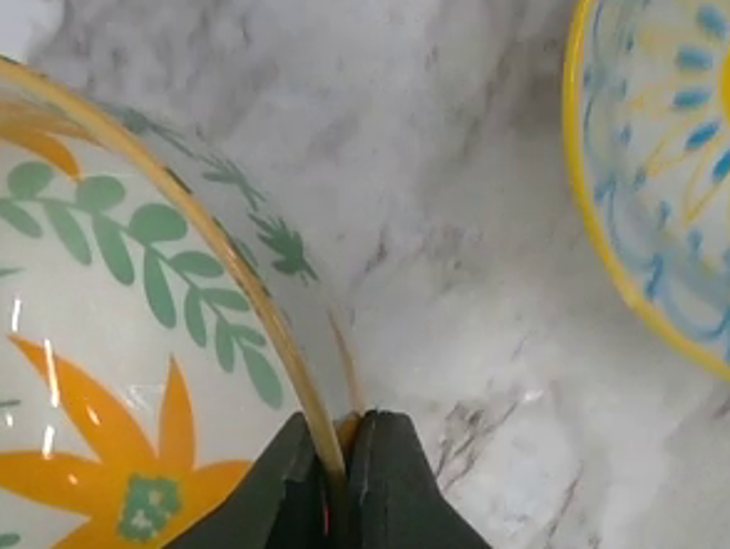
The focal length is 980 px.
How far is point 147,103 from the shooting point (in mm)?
230

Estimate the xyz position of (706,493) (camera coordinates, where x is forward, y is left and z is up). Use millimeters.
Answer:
(252, -90, -58)

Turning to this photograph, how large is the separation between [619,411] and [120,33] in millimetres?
153

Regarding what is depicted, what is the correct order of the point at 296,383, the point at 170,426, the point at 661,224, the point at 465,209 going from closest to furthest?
the point at 296,383, the point at 170,426, the point at 661,224, the point at 465,209

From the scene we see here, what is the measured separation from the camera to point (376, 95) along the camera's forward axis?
23.1 cm

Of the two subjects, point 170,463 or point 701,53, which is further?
point 701,53

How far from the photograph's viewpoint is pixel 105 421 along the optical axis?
0.194 metres

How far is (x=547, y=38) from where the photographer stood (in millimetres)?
228

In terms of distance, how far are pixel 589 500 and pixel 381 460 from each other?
0.151m

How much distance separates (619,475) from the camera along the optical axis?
0.251m

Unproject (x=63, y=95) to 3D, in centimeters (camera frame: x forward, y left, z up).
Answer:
(12.8, 3.9, 2.3)

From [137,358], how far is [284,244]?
6.2cm

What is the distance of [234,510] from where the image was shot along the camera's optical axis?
0.335 feet

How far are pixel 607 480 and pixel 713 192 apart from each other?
3.14 inches

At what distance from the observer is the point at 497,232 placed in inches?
9.35

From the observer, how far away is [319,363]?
0.129m

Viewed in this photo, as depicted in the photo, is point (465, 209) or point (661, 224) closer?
point (661, 224)

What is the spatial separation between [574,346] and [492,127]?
0.059 meters

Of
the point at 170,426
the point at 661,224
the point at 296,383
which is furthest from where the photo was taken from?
the point at 661,224

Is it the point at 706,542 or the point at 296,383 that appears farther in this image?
the point at 706,542

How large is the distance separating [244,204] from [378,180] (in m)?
0.102

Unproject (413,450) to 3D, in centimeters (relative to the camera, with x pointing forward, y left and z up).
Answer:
(12.3, -0.6, -2.3)

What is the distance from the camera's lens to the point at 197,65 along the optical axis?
0.751 ft
